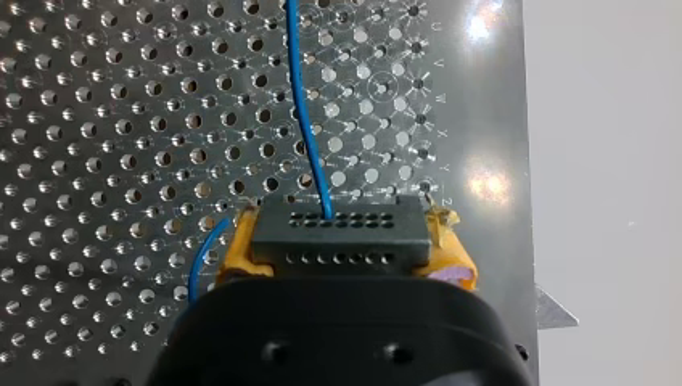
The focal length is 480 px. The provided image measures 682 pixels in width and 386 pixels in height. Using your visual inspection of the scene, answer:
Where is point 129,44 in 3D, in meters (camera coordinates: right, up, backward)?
(-0.119, 0.088, -0.274)

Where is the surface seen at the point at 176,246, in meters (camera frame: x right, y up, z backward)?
(-0.097, -0.028, -0.287)

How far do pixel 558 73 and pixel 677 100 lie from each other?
76mm

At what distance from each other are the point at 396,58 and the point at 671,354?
26.5 centimetres

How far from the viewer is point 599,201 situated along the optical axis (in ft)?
0.983

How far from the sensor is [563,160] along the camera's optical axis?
295 millimetres

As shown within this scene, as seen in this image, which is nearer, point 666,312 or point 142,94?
point 142,94

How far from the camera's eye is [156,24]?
0.895 feet

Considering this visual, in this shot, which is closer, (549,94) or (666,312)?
(549,94)

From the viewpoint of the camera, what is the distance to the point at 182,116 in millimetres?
279

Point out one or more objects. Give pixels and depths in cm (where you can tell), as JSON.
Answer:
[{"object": "worktop", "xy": [97, 121], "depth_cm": 27.8}, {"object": "black connector", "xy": [336, 230]}, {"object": "blue cable", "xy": [303, 103]}]

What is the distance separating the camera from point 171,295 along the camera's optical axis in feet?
0.951

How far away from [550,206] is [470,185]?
0.056 m

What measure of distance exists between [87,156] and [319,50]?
0.147 metres

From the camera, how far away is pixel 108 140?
281mm

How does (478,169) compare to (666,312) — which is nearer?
(478,169)

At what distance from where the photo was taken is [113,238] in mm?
286

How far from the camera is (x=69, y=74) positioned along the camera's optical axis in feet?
0.904
